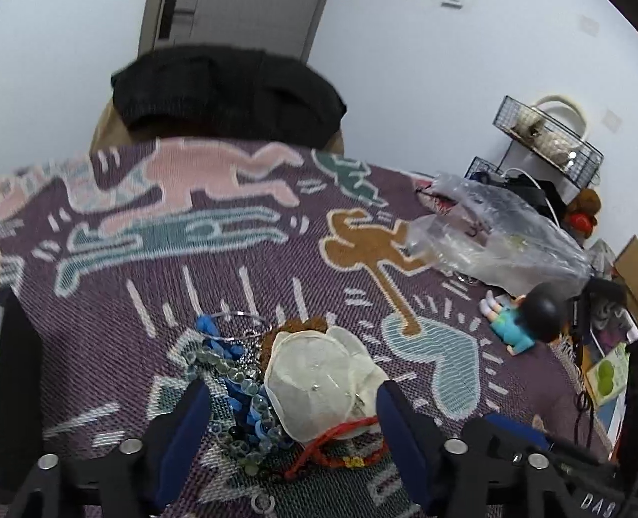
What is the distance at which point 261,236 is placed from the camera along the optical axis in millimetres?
299

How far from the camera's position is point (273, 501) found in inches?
4.99

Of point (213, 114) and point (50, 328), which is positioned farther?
point (213, 114)

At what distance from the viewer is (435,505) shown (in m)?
0.055

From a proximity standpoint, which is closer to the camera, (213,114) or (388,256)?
(388,256)

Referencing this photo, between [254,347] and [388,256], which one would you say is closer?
[254,347]

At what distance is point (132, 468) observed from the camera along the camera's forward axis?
0.053 m

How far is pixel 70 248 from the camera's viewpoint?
216 mm

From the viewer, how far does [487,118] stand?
30.00 inches

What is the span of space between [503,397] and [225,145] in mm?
430

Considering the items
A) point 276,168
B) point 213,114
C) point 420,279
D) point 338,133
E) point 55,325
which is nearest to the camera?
point 55,325

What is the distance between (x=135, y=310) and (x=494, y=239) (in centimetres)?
37.4

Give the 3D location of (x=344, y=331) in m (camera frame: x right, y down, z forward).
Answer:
(0.017, 0.047, 0.198)

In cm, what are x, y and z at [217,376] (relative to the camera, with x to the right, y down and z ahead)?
(-6.4, 7.4, 17.6)

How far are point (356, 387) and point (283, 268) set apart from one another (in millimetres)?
141

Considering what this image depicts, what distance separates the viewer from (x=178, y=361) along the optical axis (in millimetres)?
177

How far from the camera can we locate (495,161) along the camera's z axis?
2.532ft

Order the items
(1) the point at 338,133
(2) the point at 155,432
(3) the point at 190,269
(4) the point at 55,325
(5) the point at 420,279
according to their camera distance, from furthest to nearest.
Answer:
(1) the point at 338,133 → (5) the point at 420,279 → (3) the point at 190,269 → (4) the point at 55,325 → (2) the point at 155,432

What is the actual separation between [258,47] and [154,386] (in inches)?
66.13

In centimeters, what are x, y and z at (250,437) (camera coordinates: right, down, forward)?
(-3.7, 9.7, 14.5)

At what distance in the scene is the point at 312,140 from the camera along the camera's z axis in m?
0.573

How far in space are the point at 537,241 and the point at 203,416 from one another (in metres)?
0.448

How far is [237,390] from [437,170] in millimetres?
997
